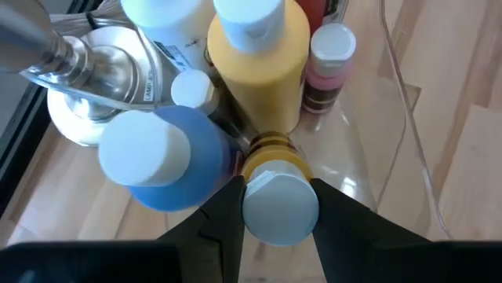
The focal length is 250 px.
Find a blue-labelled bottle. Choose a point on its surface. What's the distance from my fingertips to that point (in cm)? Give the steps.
Where the fingertips would meet: pixel (276, 188), depth ~ 11.0 cm
Blue-labelled bottle: pixel (169, 156), depth ~ 9.0 cm
Ahead = object depth - fingertip depth = 9.0 - 11.0 = -2.0 cm
Right of the fingertips ~ -4.0 cm
Down from the fingertips ~ -1.5 cm
Total distance = sqrt(ahead**2 + right**2 + down**2) = sqrt((-2.0)**2 + (-4.0)**2 + (-1.5)**2) = 4.7 cm
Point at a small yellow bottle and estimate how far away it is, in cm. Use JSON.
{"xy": [259, 38], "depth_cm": 10.3}
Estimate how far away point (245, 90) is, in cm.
12.9
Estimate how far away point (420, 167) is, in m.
0.23
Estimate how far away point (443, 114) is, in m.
0.23
